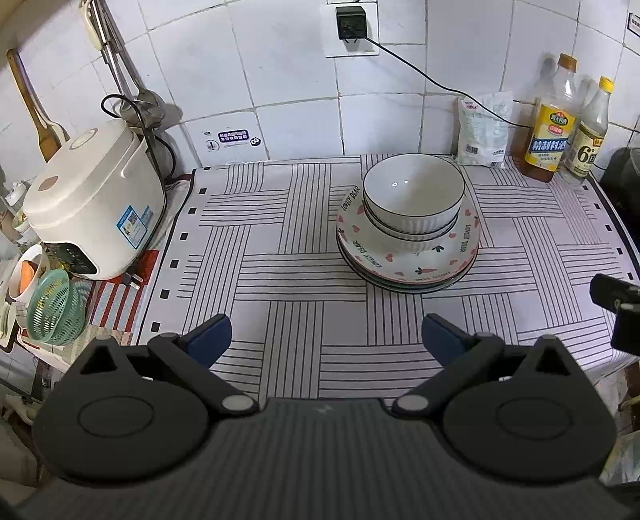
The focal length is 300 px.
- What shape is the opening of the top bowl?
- Round
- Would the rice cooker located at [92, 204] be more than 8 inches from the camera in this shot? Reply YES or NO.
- YES
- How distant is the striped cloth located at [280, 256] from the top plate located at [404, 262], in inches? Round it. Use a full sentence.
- The segment joining the top plate located at [404, 262] and the striped cloth located at [280, 256] has a length of 7 inches.
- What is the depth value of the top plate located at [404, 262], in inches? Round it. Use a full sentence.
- Relative to the camera, the top plate located at [404, 262] sits at a depth of 16 inches.
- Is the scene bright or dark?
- Bright
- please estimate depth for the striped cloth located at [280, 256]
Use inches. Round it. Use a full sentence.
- Seen from the camera, the striped cloth located at [280, 256] lies at a depth of 17 inches.
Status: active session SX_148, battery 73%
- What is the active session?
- SX_148
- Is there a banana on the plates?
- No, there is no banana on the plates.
